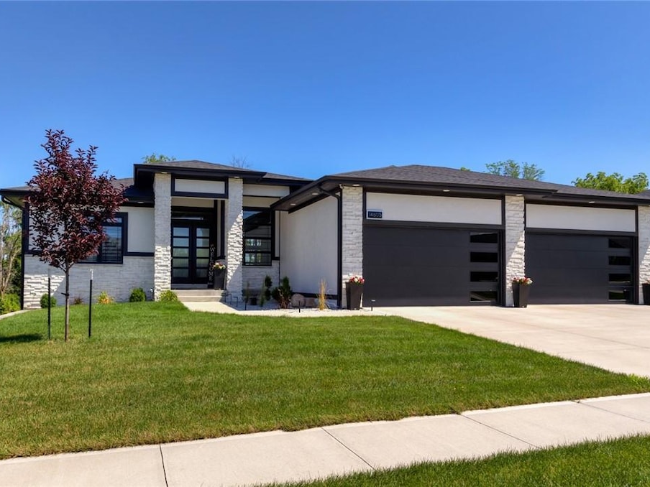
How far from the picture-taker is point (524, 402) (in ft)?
17.2

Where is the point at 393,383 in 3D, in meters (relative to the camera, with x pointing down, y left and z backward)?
(1.73, -0.85, -5.82)

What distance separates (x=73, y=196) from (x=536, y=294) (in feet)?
46.9

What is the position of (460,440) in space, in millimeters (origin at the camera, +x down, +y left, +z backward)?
(1724, -1185, -4108)

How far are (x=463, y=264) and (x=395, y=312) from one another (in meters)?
3.63

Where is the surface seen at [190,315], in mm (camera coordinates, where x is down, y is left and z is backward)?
(1735, 3230, -11432)

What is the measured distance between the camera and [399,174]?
1484 cm

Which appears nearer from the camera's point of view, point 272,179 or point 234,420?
point 234,420

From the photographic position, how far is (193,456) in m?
3.72

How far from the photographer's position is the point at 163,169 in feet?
52.6

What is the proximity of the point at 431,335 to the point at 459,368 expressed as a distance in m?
2.39

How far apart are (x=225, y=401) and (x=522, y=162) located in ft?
197

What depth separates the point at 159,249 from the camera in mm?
16361

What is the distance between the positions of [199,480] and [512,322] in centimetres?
972

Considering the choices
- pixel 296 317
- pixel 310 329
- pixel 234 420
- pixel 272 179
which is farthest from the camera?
pixel 272 179

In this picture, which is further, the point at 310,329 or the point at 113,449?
the point at 310,329

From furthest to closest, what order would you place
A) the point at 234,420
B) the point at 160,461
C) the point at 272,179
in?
1. the point at 272,179
2. the point at 234,420
3. the point at 160,461

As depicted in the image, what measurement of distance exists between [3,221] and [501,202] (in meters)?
23.2

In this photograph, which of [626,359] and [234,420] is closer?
[234,420]

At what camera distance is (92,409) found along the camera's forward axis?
477 cm

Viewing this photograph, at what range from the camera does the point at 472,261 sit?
50.0 feet

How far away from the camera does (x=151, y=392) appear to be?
209 inches

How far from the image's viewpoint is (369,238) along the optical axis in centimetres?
1404
